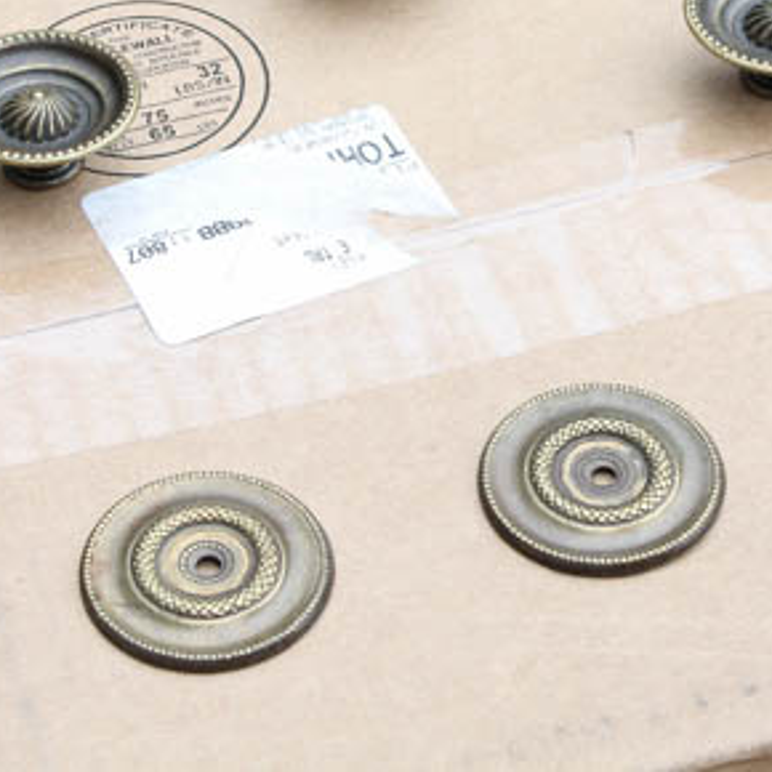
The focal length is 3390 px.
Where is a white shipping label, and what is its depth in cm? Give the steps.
Location: (264, 222)
Edges: (118, 267), (429, 171)
Size in pixels = sqrt((429 - 118)**2 + (267 - 171)**2) = 325 px
True size ~ 8.3 cm
Distance from the camera = focal length * true size / size in pixels = 3390 * 8.3 / 325 = 86.6 cm
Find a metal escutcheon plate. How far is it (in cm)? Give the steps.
Location: (206, 571)
Edges: (81, 579), (334, 563)
Size in pixels = sqrt((334 - 81)**2 + (579 - 563)**2) = 254 px
True size ~ 5.8 cm
Distance from the camera = focal length * true size / size in pixels = 3390 * 5.8 / 254 = 77.4 cm
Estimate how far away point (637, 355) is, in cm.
83.8
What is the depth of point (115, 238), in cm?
86.2
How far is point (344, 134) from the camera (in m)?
0.895
